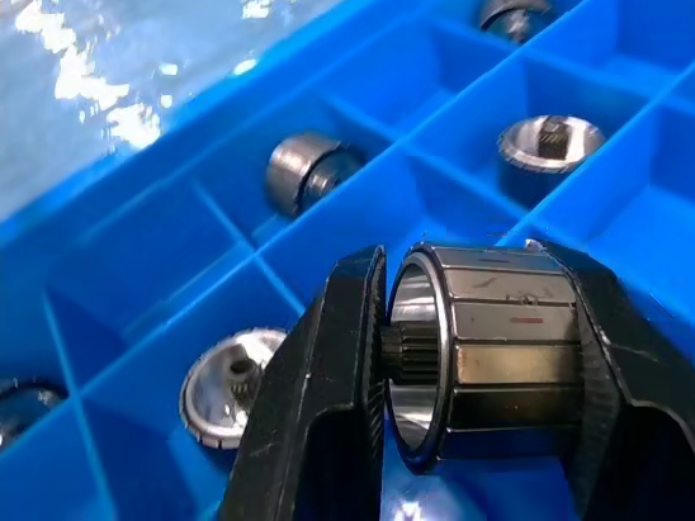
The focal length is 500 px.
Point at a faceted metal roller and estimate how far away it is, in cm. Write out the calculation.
Position in the image: (221, 384)
Edges: (199, 440), (246, 331)
Apparent size = sqrt((246 - 199)**2 + (440 - 331)**2) = 119 px
True size ~ 2.8 cm
Distance from the camera = focal length * true size / apparent size = 500 * 2.8 / 119 = 11.8 cm
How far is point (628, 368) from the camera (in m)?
0.061
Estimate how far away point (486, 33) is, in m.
0.200
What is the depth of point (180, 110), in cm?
15.3
